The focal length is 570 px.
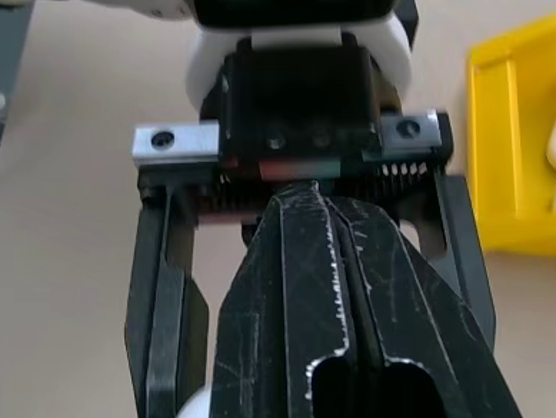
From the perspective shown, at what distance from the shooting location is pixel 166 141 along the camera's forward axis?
0.440ft

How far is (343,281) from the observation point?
6.7cm

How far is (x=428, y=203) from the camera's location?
5.31 inches

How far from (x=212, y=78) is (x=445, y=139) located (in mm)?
64

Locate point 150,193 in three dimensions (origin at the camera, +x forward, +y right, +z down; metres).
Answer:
(0.134, -0.030, -0.004)

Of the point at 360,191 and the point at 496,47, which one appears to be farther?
the point at 496,47

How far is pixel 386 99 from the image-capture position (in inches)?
6.02

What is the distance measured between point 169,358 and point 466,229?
7.0 cm

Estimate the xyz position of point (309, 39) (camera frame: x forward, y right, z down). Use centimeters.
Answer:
(13.2, 0.7, -4.0)

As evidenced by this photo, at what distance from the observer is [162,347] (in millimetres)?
115

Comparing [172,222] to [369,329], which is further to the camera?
[172,222]

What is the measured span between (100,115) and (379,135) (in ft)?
0.775

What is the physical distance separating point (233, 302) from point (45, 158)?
0.275 metres

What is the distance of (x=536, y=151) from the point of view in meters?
0.321

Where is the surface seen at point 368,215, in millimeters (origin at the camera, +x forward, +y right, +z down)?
(80, 13, 1)

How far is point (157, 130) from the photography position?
0.438 feet

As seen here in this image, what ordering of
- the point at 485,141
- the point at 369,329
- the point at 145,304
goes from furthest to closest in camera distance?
the point at 485,141 > the point at 145,304 > the point at 369,329

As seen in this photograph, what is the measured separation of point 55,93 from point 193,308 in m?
0.245

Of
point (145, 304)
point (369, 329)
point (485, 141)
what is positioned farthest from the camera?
point (485, 141)

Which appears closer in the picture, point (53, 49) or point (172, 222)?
point (172, 222)

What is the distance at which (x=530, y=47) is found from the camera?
0.290 metres

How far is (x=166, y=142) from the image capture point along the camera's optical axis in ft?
0.439
